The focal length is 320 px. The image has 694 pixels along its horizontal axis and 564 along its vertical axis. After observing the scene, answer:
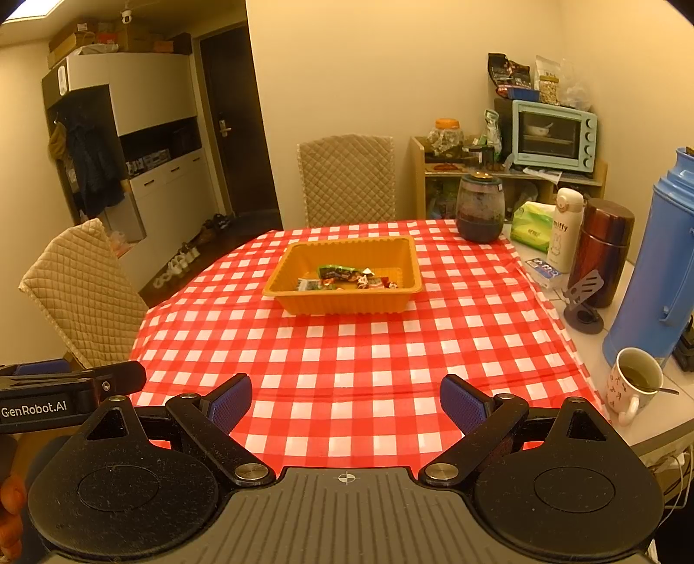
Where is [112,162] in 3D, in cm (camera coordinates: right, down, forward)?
(-177.6, -104.8, 181.5)

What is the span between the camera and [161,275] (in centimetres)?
241.9

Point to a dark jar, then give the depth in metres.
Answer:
(479,208), 0.728 metres

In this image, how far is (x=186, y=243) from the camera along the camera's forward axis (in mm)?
2823

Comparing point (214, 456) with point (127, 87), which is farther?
point (127, 87)

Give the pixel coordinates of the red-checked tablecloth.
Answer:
(369, 347)

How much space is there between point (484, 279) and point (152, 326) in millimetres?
744

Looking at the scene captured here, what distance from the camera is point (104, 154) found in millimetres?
1731

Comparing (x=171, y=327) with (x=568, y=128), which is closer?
(x=171, y=327)

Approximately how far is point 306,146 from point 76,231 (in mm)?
1042

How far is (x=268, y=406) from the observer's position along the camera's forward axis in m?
0.443

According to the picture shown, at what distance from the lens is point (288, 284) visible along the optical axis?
2.156ft

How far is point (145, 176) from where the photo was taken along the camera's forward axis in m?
2.155

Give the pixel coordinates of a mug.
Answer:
(633, 382)

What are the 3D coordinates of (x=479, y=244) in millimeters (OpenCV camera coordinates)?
(339, -143, 773)

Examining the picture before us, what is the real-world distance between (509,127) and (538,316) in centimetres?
109.5

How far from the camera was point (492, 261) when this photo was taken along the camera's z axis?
0.699 metres

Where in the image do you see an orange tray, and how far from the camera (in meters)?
[412, 260], 0.609 meters

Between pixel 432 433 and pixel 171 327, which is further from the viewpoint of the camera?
pixel 171 327

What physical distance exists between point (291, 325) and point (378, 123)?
4.314 ft

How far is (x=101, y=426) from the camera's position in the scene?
63mm
